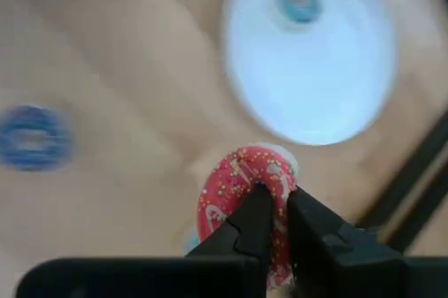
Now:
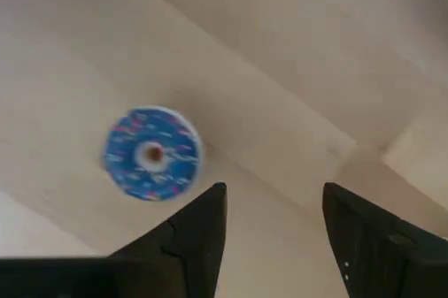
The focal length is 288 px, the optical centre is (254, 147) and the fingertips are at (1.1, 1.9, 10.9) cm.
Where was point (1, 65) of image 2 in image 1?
out of view
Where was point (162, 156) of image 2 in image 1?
[42, 141]
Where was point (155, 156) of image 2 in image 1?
[37, 140]
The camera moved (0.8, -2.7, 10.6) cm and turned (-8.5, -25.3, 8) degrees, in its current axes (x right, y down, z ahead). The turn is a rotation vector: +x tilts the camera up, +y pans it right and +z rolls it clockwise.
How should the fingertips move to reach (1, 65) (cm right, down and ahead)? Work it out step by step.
Match in image 1: out of view, so can't triangulate
Depth by eye ≈ 15.9 cm
Right of the camera ≈ -14.2 cm
Down from the camera ≈ -4.6 cm
Offset = (right, down, depth) - fingertips = (-14.2, -4.6, 15.9) - (1.1, 1.9, 10.9) = (-15.3, -6.5, 5.0) cm
Between the fingers? no
